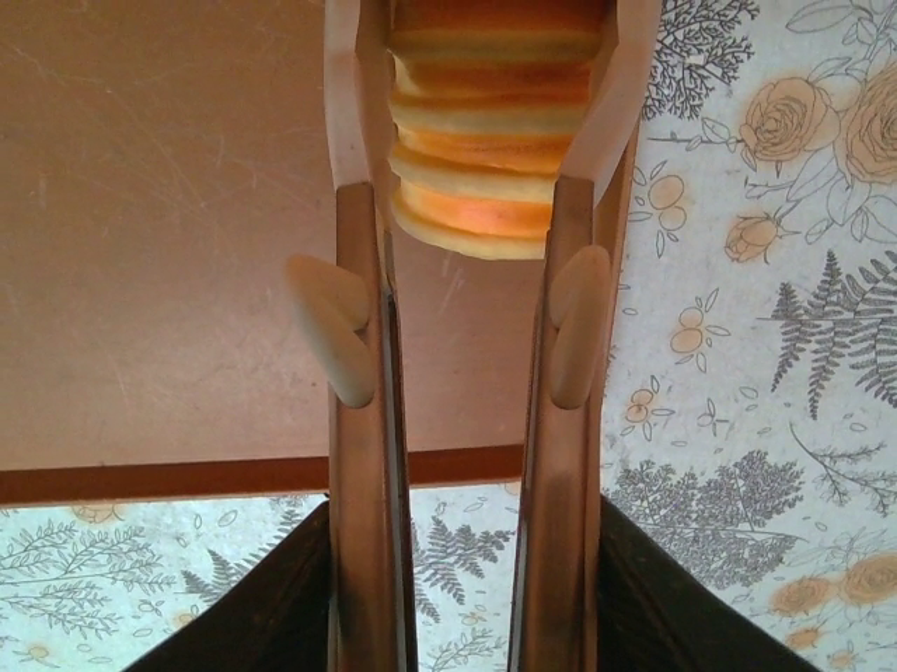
<question>In photo terms, if a rope tied to the flowery table cover at (757, 280) is pulled leftwards, does the flowery table cover at (757, 280) move toward the centre or away from the centre?</question>
<answer>toward the centre</answer>
<question>If one sentence says the brown board at (170, 210) is not left of centre and another says the brown board at (170, 210) is not right of centre, which sentence is wrong, the first or the second?</question>
<answer>the first</answer>
<question>Bucketing x into two bins where bin 0 is the right half, which does the part of the flowery table cover at (757, 280) fall in, column 1 or column 0?</question>
<answer>column 0</answer>
